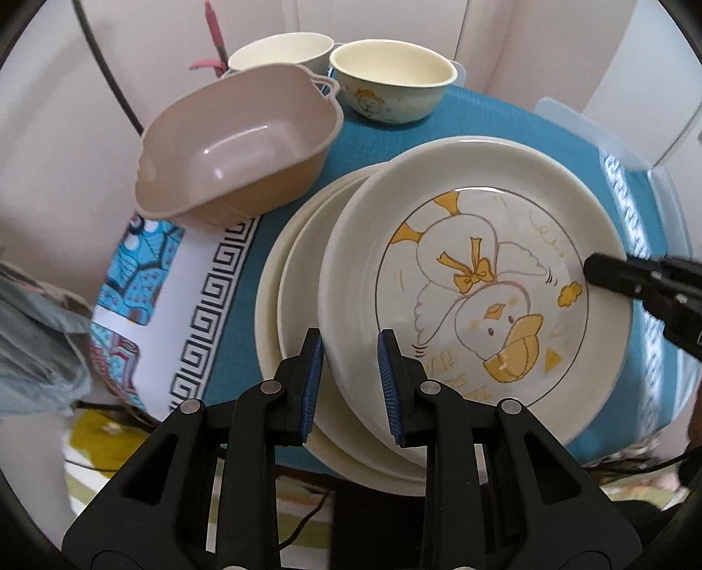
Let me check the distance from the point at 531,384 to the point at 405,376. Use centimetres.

10.9 centimetres

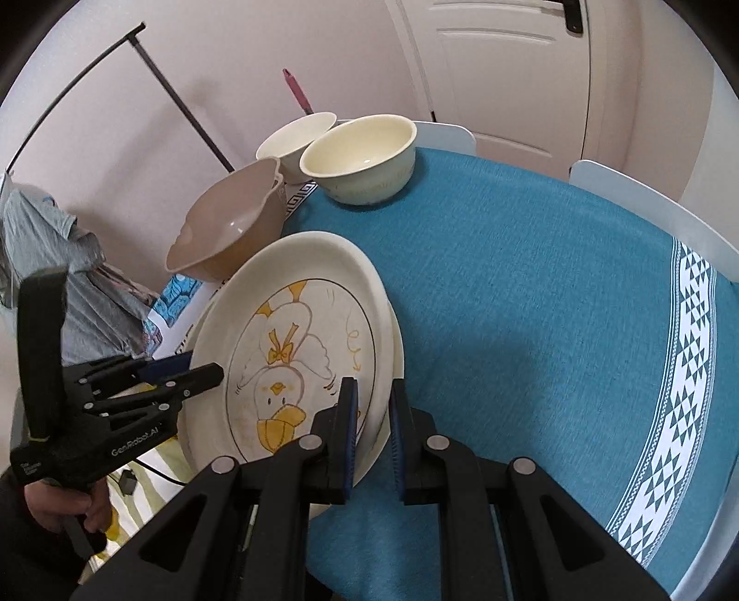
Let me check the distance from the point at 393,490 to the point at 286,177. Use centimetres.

33.4 centimetres

